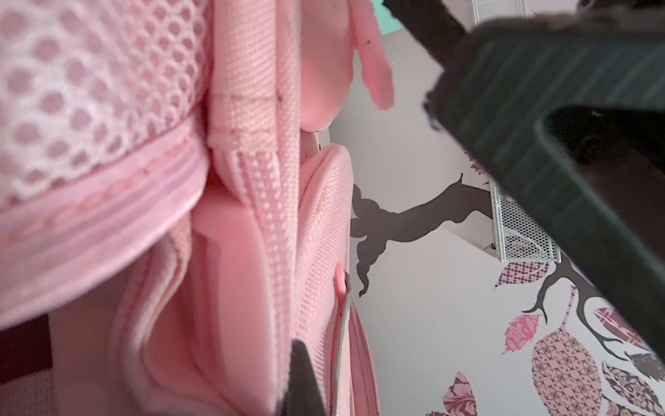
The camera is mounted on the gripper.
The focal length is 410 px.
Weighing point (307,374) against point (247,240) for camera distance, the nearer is point (247,240).
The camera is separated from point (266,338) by 7 centimeters.
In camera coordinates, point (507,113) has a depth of 6 centimeters.
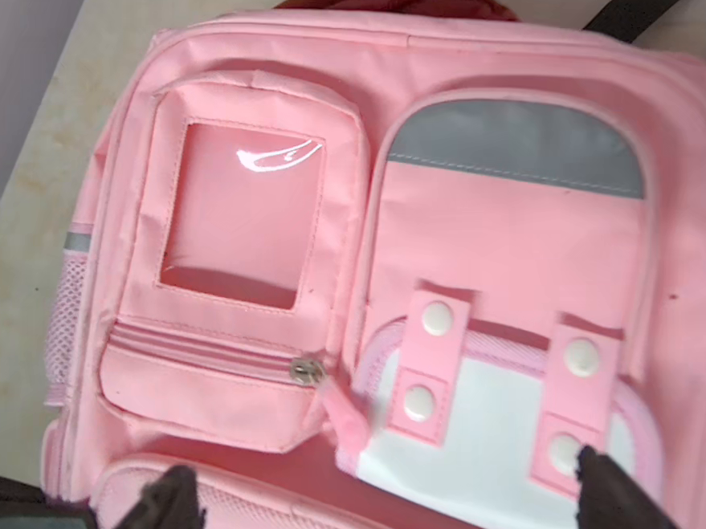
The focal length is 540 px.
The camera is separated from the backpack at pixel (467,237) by 23 centimeters.
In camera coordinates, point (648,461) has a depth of 19 centimeters.
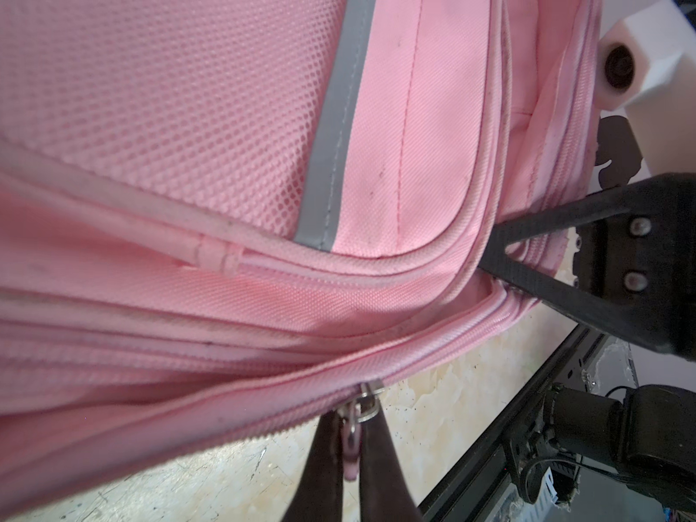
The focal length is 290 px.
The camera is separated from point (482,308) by 12 centimeters.
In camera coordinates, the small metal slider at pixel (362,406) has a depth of 9 centimeters.
